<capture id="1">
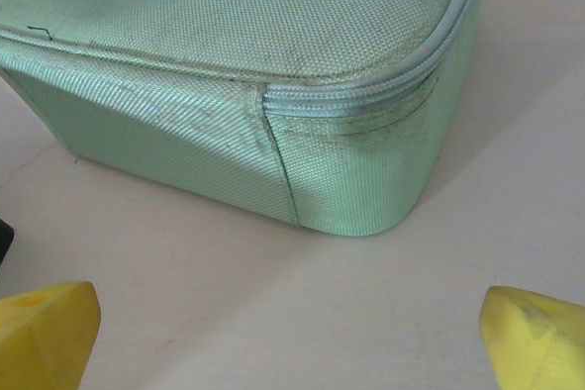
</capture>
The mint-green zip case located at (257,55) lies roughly 0.09 metres from the fingertips.
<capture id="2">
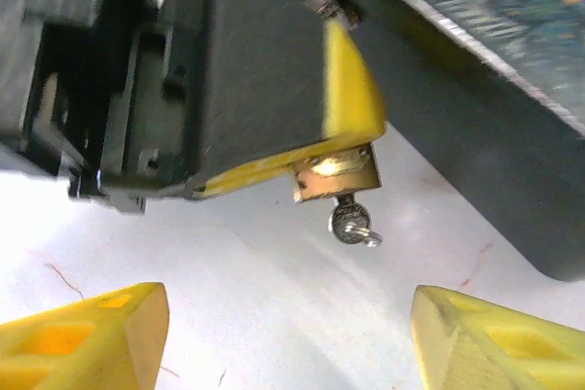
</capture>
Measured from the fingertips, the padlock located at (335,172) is 0.05 metres away.
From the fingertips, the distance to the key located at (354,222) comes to 0.04 metres.
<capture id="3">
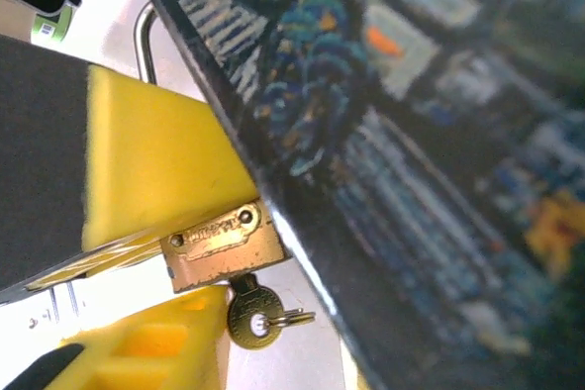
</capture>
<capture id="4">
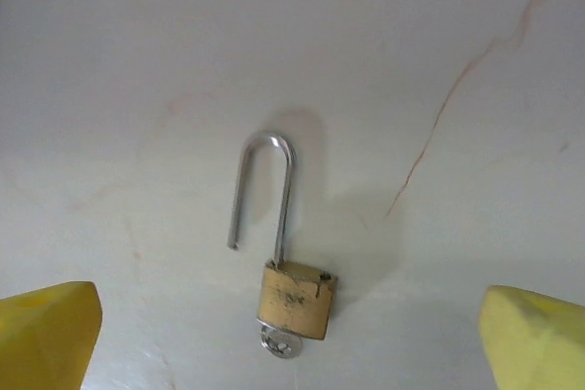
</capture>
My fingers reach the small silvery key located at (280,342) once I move 0.00 metres left, 0.08 metres down and 0.05 metres forward.
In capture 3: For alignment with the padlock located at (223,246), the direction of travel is left.
